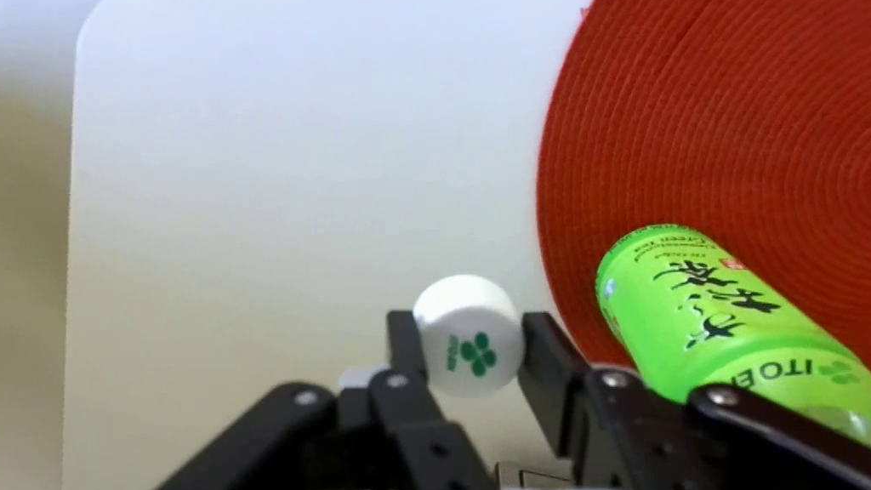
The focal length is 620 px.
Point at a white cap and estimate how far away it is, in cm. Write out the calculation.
Pixel: (465, 313)
Edge pixels: (458, 274), (485, 394)
Apparent size = √((485 − 458)² + (394 − 274)²) = 123 px
Actual size ≈ 3.3 cm
Depth = focal length × actual size ÷ apparent size = 620 × 3.3 ÷ 123 = 16.6 cm
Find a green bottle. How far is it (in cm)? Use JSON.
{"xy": [708, 327], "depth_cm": 22.6}
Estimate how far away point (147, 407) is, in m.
0.443
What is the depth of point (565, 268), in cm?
34.9
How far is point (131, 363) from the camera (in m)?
0.434
